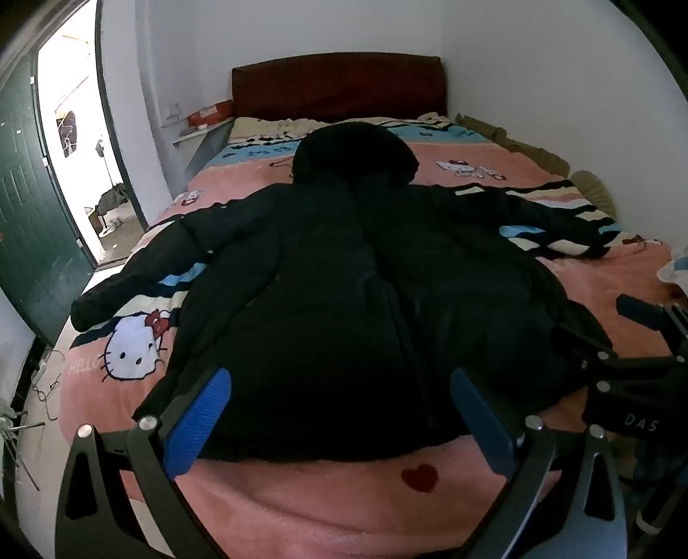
pixel <512, 183> camera depth (metres) = 0.716
depth at pixel <160, 269> (metres) = 0.403
direct distance pixel <512, 183>–pixel <427, 197> (metres) = 0.461
pixel <427, 197> z-depth (metres) = 0.545
pixel <507, 289> to pixel <235, 236> dist (metres) = 0.437
deeper object, pixel <507, 289> vs pixel <120, 251> = pixel <120, 251>
